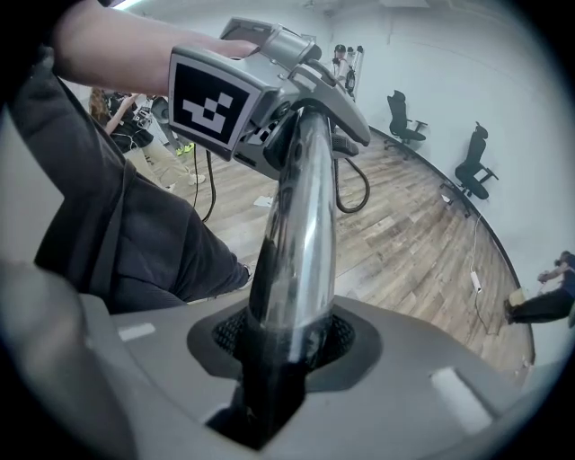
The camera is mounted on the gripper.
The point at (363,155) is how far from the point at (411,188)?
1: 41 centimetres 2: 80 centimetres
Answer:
2
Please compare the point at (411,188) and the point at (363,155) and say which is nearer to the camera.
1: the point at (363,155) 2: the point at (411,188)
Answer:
2
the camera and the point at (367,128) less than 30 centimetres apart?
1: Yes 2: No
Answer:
1
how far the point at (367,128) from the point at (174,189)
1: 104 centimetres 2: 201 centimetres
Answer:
2
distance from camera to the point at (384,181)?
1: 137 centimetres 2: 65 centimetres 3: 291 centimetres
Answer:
1
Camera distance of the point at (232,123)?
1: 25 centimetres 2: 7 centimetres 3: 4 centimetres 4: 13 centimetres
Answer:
2
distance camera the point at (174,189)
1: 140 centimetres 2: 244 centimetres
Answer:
1
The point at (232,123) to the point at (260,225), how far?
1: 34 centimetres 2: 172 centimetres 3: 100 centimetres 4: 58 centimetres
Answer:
3
